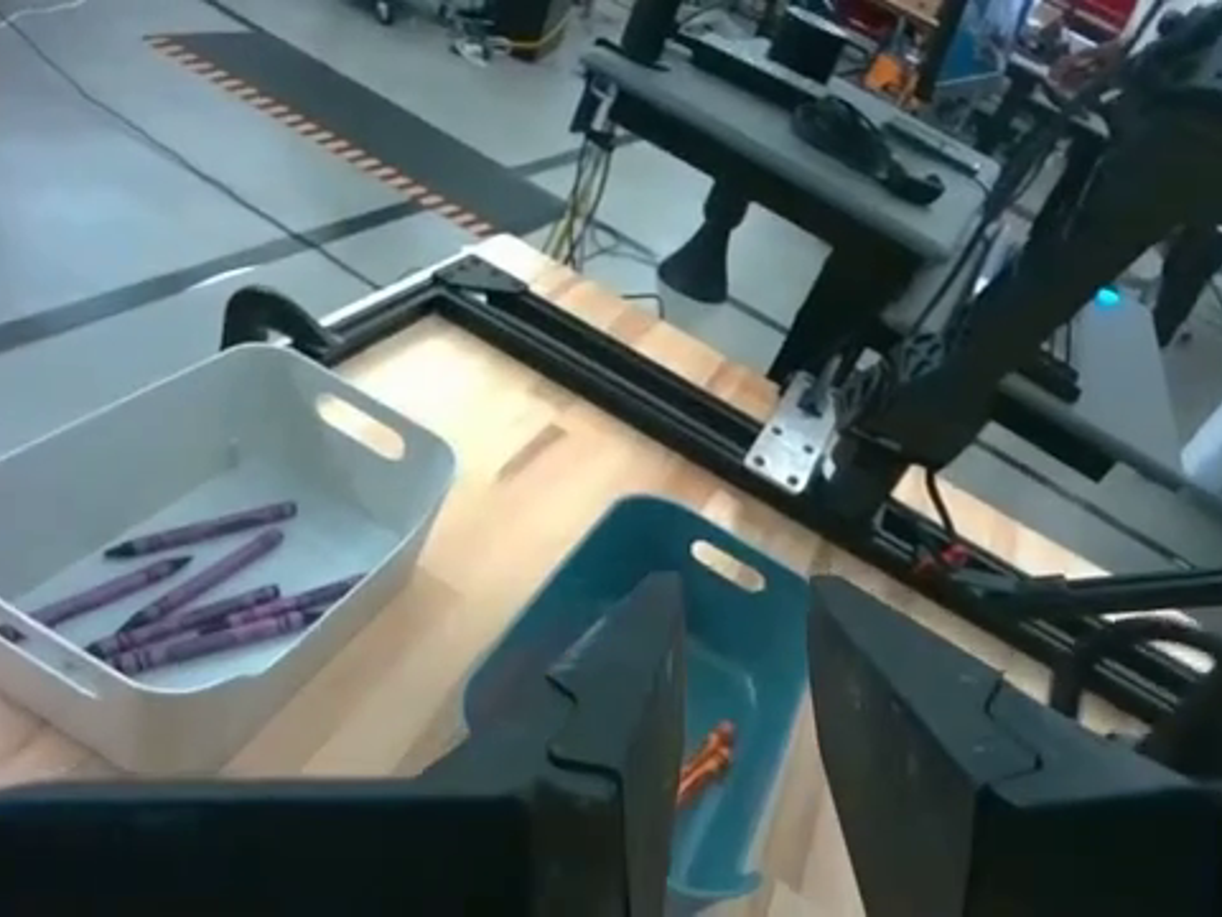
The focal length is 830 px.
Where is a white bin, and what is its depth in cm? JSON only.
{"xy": [250, 431], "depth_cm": 46.6}
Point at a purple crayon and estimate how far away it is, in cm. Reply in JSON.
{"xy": [268, 513], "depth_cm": 45.2}
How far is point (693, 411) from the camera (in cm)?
69.2
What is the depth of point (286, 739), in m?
0.37
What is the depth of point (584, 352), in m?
0.70
